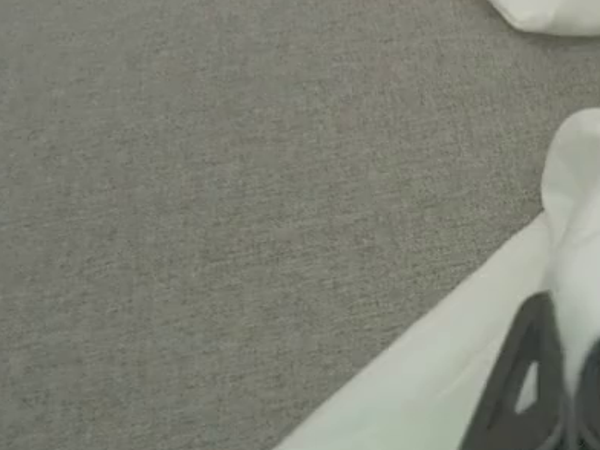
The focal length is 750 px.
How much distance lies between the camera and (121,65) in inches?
11.60

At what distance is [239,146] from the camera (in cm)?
24.3

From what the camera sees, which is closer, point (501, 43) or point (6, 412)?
point (6, 412)

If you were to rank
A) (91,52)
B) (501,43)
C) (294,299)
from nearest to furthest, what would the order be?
1. (294,299)
2. (501,43)
3. (91,52)

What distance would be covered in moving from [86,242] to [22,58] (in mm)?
116

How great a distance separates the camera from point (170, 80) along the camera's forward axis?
0.913ft

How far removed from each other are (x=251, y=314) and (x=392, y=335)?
37mm

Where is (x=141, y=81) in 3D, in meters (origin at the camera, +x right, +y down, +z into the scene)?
(-0.051, -0.048, 0.283)

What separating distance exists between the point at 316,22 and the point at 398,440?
0.174m

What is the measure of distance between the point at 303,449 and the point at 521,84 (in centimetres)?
13.0

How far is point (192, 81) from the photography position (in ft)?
0.901

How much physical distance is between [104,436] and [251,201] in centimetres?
7.2

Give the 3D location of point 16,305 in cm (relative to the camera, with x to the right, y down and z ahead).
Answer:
(-7.1, 2.1, 22.5)

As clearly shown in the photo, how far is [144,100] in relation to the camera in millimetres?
274

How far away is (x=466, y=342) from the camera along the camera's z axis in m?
0.160

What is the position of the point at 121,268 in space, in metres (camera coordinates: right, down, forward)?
(-0.045, 0.012, 0.223)

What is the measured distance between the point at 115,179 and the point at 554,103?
0.433ft

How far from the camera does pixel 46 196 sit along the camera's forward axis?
0.831ft

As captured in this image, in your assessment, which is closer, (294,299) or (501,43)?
(294,299)

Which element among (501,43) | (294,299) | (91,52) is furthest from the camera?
(91,52)

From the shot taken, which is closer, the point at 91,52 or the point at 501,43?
the point at 501,43

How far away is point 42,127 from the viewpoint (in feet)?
0.920

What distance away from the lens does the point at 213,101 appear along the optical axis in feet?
0.863
